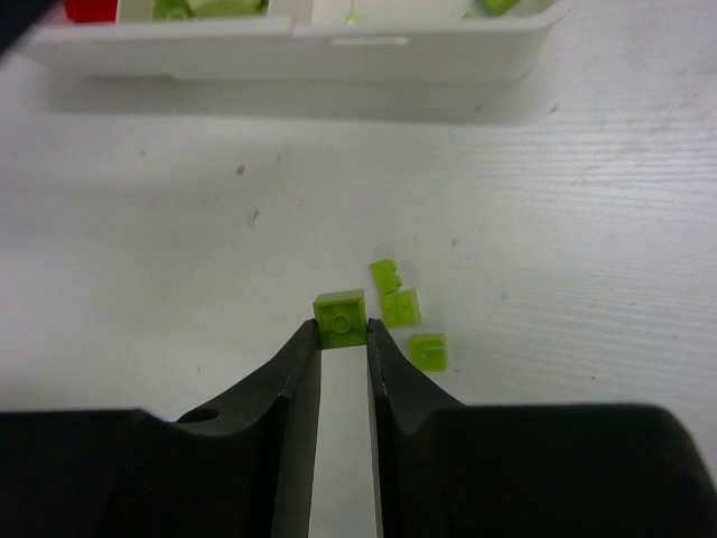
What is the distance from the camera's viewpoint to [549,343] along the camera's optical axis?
0.196m

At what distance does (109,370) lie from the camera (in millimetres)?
276

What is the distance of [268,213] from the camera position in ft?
0.782

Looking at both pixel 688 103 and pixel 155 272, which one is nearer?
pixel 688 103

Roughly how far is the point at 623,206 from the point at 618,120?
37 millimetres

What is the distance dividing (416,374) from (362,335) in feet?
0.172

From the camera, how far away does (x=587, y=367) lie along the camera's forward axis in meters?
0.191

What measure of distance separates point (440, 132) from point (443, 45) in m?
0.057

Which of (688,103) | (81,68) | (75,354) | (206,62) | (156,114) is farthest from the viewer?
(75,354)

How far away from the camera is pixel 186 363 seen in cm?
25.7

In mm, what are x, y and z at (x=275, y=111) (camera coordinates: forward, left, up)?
(236, 46, 86)

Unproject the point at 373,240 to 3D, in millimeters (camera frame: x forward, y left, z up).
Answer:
(220, -6, 16)

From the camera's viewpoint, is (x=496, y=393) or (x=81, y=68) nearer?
(x=496, y=393)

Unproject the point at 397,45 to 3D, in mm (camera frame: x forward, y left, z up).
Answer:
(160, -13, 83)

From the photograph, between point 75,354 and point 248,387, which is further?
point 75,354

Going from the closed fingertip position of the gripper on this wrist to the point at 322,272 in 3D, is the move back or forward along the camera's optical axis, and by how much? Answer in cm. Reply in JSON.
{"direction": "forward", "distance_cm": 8.0}

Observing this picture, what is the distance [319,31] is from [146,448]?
16.4cm

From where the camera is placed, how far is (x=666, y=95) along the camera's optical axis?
18.0 cm

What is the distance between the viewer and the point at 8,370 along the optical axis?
0.304 m

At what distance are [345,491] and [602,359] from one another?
5.52 inches

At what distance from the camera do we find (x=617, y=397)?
0.187m

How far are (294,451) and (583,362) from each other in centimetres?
15.7

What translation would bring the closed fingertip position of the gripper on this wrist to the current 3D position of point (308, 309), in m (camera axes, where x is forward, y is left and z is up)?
(0.083, 0.022, 0.000)

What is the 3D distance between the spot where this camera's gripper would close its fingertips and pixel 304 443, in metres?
0.059

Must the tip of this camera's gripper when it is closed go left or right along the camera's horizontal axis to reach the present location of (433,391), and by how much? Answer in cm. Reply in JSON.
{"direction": "right", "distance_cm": 1.9}

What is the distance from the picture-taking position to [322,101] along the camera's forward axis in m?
0.227

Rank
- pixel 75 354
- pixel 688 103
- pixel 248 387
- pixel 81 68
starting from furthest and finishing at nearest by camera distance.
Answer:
pixel 75 354
pixel 81 68
pixel 688 103
pixel 248 387
